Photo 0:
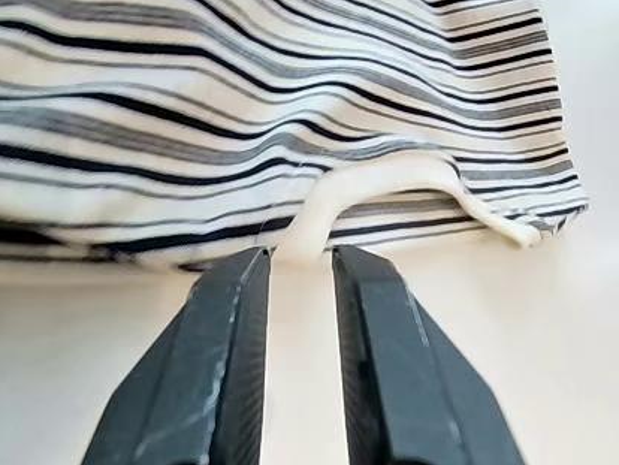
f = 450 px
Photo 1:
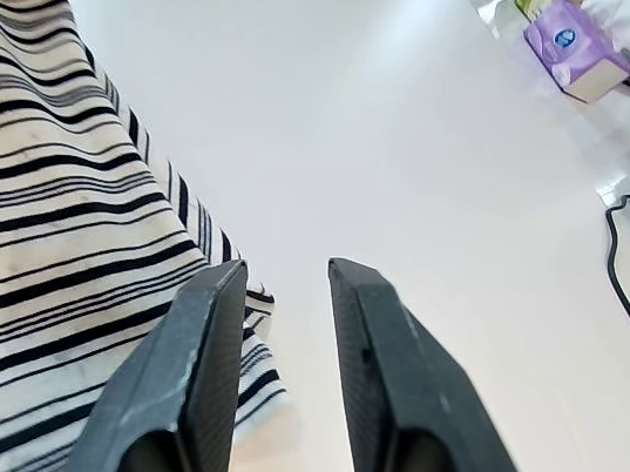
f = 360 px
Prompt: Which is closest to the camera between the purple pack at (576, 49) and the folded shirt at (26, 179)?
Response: the folded shirt

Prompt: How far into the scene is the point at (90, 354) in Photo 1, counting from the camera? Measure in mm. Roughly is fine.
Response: 117 mm

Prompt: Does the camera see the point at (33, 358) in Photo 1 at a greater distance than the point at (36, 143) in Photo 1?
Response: no

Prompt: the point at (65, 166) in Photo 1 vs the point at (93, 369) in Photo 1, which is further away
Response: the point at (65, 166) in Photo 1

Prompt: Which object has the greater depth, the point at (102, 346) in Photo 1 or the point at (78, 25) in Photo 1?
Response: the point at (78, 25) in Photo 1

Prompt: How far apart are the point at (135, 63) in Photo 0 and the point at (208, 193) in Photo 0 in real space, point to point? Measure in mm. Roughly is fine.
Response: 43 mm

